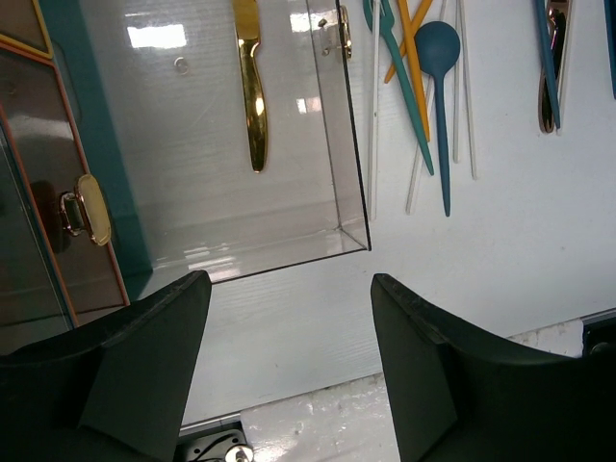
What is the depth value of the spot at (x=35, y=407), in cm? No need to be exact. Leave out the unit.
6
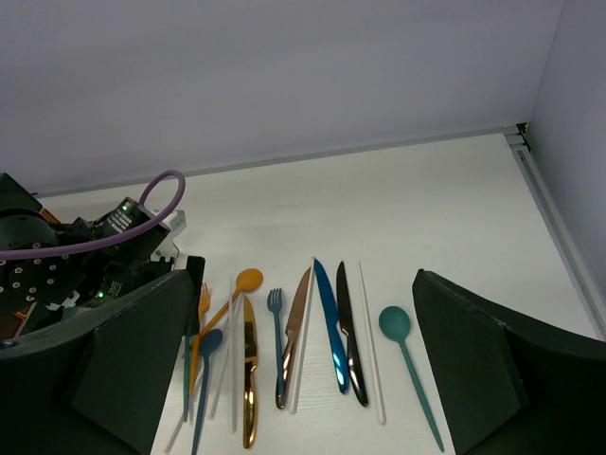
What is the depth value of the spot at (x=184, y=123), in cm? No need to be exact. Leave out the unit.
75
